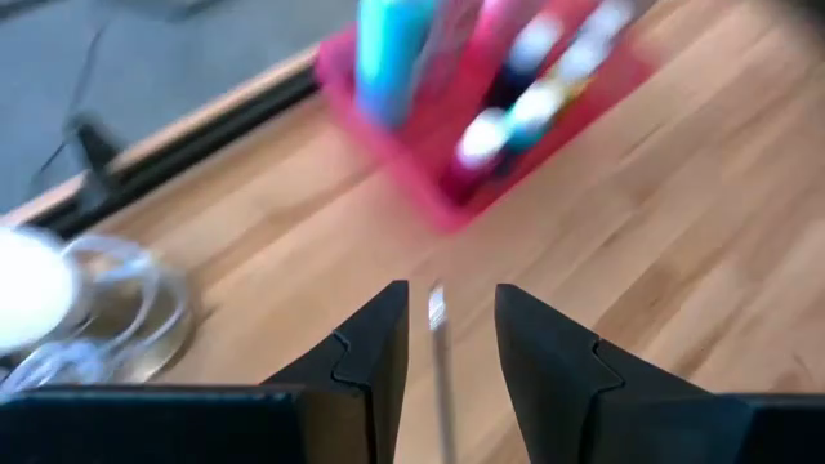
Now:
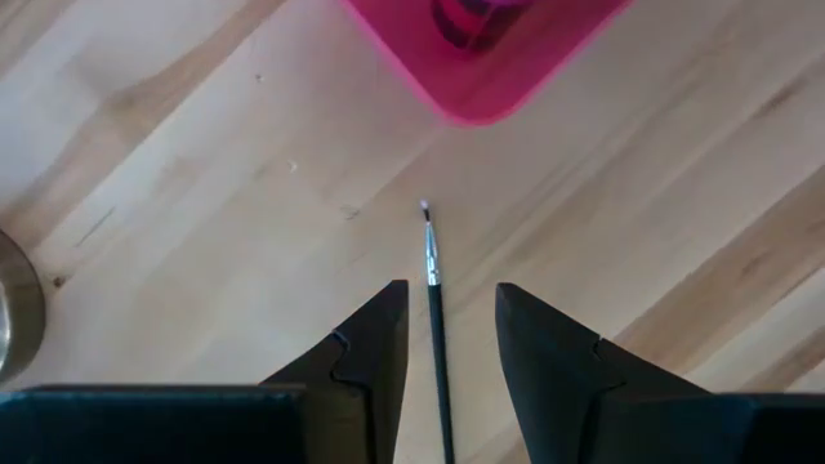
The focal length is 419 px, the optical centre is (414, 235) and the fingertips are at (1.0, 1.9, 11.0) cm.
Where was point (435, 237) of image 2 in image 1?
[442, 295]
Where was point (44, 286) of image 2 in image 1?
[199, 315]
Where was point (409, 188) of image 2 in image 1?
[429, 268]
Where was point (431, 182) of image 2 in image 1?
[441, 265]
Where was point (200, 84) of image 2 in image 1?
[318, 210]
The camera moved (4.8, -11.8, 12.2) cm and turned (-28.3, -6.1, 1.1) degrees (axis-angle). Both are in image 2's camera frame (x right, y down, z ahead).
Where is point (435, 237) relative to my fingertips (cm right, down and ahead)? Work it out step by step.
In image 1: (442, 295)
Lens distortion: small
With the camera's turn undone = (442, 295) rotated by (28.3, 6.1, -1.1) degrees = (490, 79)
Disparity in y = 79 − 237 = -158 px
Pixels from centre = 79 − 235 = -156 px
Depth = (focal length × move down − pixels from centre × move ahead) / disparity = (419 × (-11.8) − (-156) × 12.2) / (-158) = (-4944.2 − (-1903.2)) / (-158) = -3041 / (-158) = 19.2 cm
Right of the camera = (x − centre x) × depth / focal length = (435 − 414) × 19.2 / 419 = 1.0 cm
Down from the camera = (y − centre y) × depth / focal length = (237 − 235) × 19.2 / 419 = 0.1 cm
From the fingertips = (right, down, depth) − fingertips = (1.0, 0.1, 19.2) − (1.0, 1.9, 11.0) = (0.0, -1.8, 8.2) cm
Would closing now pinch that exact spot? no
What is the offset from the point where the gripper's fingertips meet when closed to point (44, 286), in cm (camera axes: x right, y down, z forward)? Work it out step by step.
In image 1: (199, 315)
Lens distortion: small
With the camera's turn undone = (199, 315) rotated by (28.3, 6.1, -1.1) degrees = (248, 108)
Disparity in x = 248 − 44 = 204 px
Pixels from centre = 248 − 414 = -166 px
Depth = (focal length × move right − pixels from centre × move ahead) / disparity = (419 × 4.8 − (-166) × 12.2) / 204 = (2011.2 − (-2025.2)) / 204 = 4036.4 / 204 = 19.8 cm
Right of the camera ≈ -17.8 cm
Down from the camera ≈ 2.5 cm
From the fingertips = (right, down, depth) − fingertips = (-17.8, 2.5, 19.8) − (1.0, 1.9, 11.0) = (-18.8, 0.6, 8.8) cm
Would closing now pinch that exact spot? no
